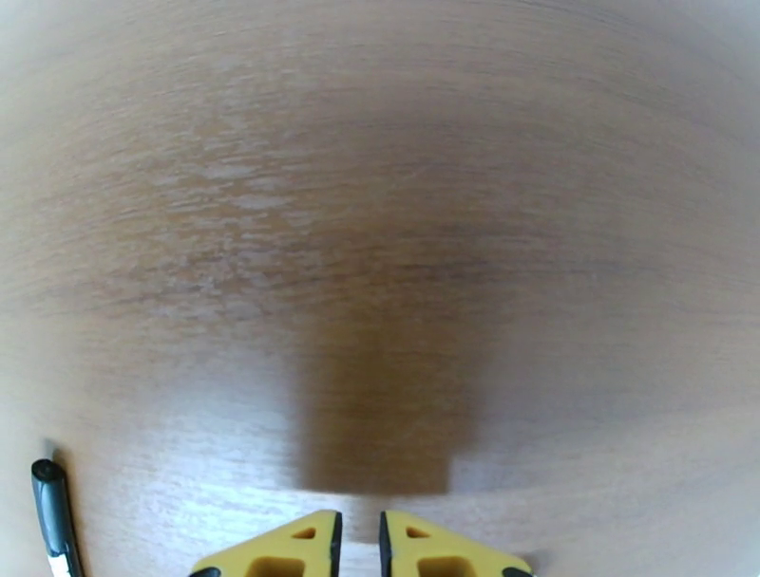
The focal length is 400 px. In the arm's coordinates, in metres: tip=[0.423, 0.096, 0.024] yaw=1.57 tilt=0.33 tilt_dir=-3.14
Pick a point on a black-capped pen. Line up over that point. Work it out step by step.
Black-capped pen: pixel (48, 475)
Spot straight below the gripper: (378, 490)
Offset right in the image ≈ -0.117 m
Offset up in the image ≈ -0.006 m (as if seen from straight overhead; perspective puts the point's pixel above the landing spot)
Image right, in the arm's axes = (cos(yaw), sin(yaw)) = (cos(1.57), sin(1.57)) = (0.001, 1.000)
Image up, in the arm's axes = (-sin(yaw), cos(yaw)) = (-1.000, 0.001)
Move = offset right × image right + offset up × image up = -0.117 × (0.001, 1.000) + (-0.006) × (-1.000, 0.001) = (0.006, -0.117) m
New position = tip + move = (0.423, 0.096) + (0.006, -0.117) = (0.429, -0.021) m
Length of the move = √(0.006² + (-0.117)²) = 0.117 m
Lined up already (within 0.02 m)? 0.117 ≥ 0.02, so no
